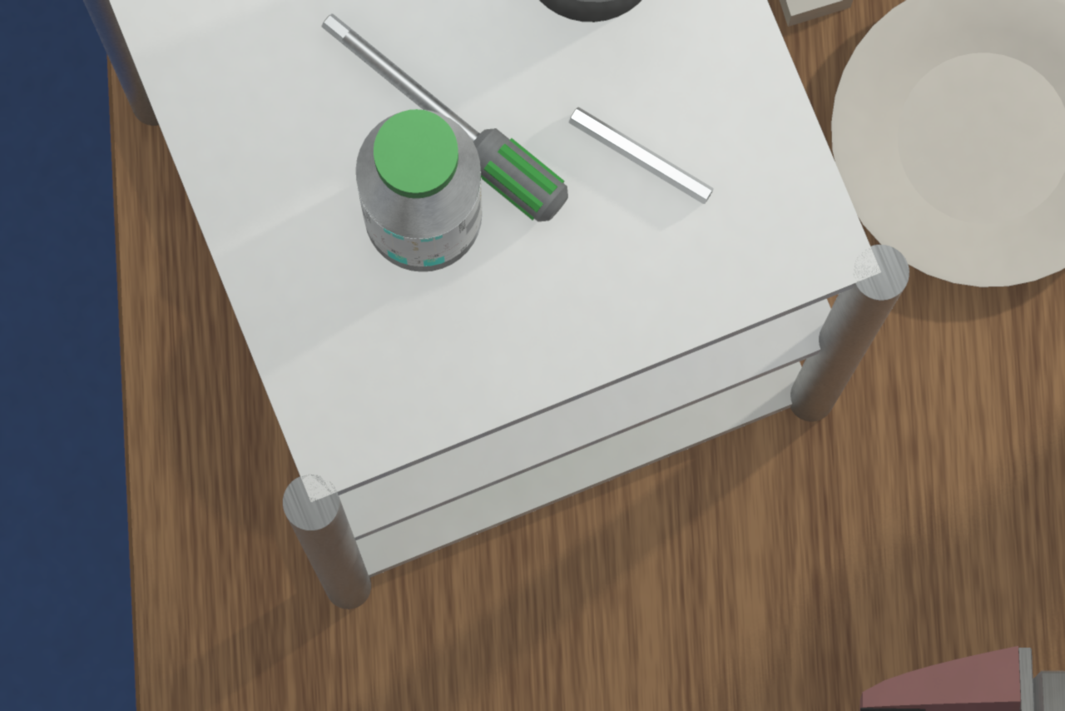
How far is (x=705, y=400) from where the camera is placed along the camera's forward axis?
2.172 m

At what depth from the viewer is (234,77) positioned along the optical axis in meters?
1.786

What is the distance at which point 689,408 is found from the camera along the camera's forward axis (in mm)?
2172

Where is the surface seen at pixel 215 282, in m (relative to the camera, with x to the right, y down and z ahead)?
(-0.150, -0.034, 2.194)

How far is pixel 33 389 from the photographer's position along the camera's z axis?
9.478ft

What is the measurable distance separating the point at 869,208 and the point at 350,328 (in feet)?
1.545

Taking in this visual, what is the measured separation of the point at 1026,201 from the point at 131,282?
0.426m

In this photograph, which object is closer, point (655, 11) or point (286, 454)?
point (655, 11)

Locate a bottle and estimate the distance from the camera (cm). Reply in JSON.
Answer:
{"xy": [420, 190], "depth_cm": 163.8}

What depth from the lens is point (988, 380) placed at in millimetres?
2190

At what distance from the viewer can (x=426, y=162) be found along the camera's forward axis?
1.639 meters

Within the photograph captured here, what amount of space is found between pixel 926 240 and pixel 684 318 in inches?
16.97

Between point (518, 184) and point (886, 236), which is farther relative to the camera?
point (886, 236)

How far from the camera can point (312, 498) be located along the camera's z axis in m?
1.765

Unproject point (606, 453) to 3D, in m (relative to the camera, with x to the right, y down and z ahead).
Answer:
(0.035, 0.046, 2.169)

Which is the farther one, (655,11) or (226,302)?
(226,302)

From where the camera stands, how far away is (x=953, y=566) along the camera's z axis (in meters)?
2.178

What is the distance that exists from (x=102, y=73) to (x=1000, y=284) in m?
0.899
